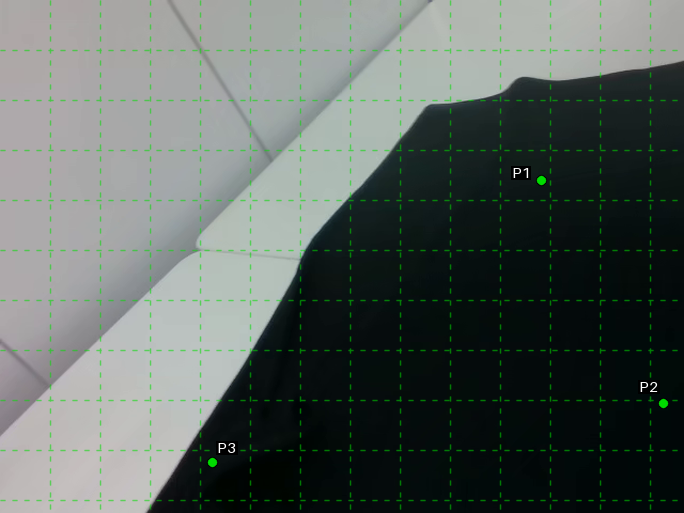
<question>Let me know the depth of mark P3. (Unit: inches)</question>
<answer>About 17.5 inches.</answer>
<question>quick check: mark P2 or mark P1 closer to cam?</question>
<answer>Mark P2.</answer>
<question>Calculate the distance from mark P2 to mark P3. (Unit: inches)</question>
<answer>About 11.2 inches.</answer>
